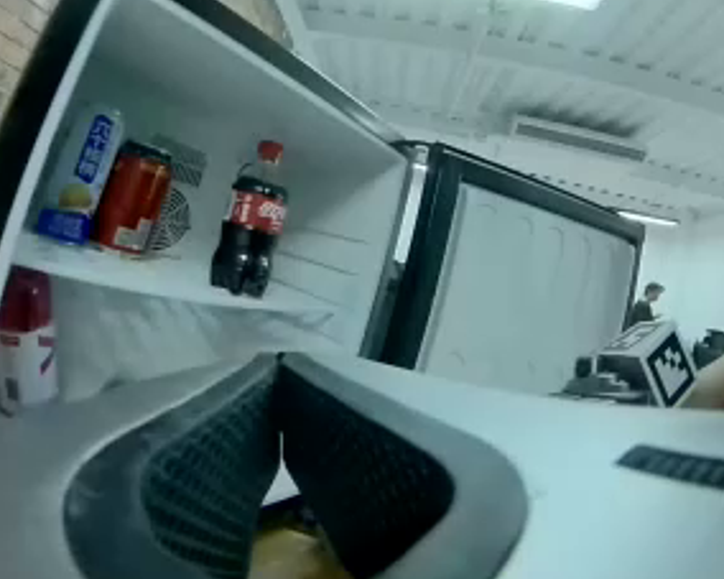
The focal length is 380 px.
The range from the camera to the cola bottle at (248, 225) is 15.2 inches.
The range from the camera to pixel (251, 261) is 15.9 inches.
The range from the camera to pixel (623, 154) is 135.1 inches.
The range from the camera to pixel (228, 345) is 23.3 inches.
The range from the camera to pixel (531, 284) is 21.6 inches.
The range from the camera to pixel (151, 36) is 9.3 inches.
